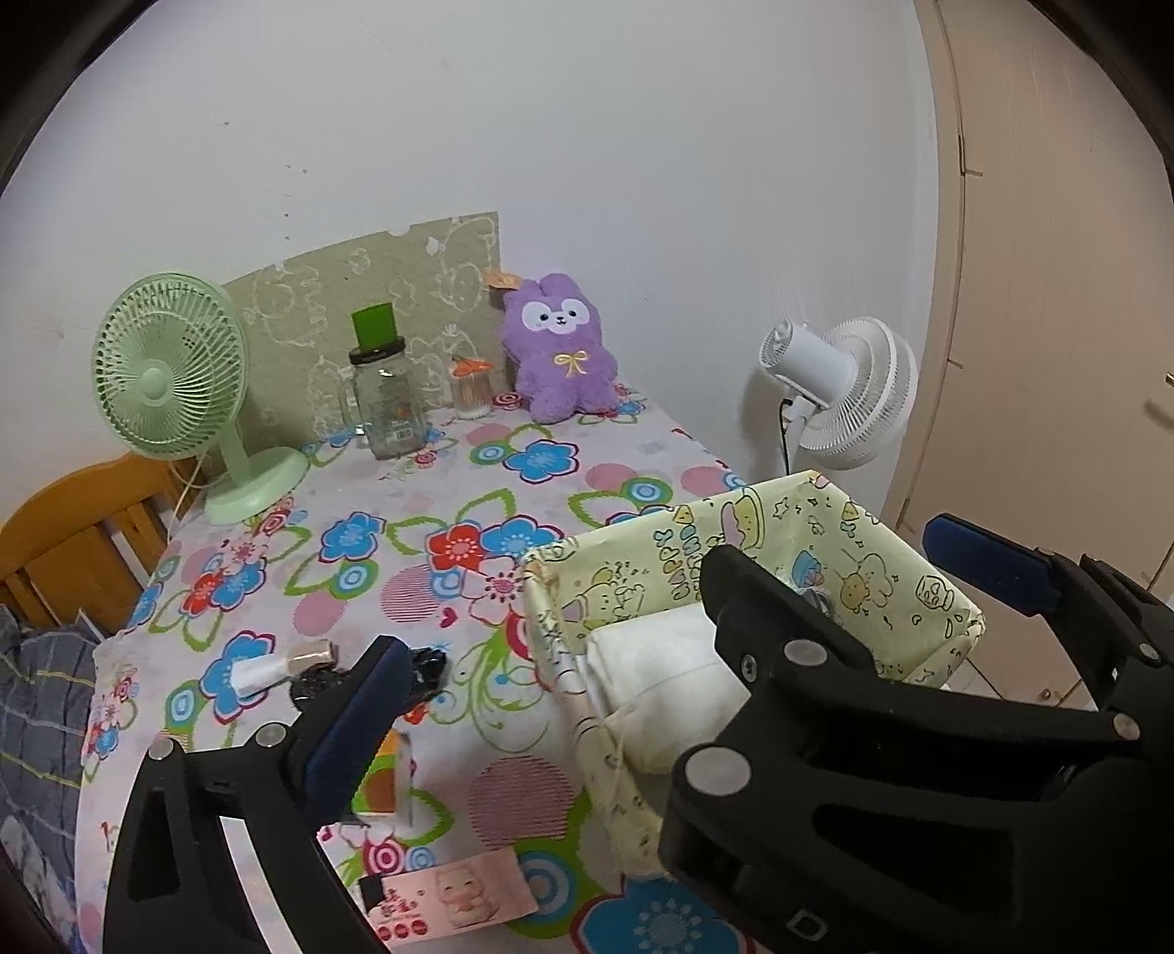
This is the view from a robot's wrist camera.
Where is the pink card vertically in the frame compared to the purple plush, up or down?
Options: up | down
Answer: down
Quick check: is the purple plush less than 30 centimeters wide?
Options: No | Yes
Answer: Yes
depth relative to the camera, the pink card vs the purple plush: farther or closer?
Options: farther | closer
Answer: closer
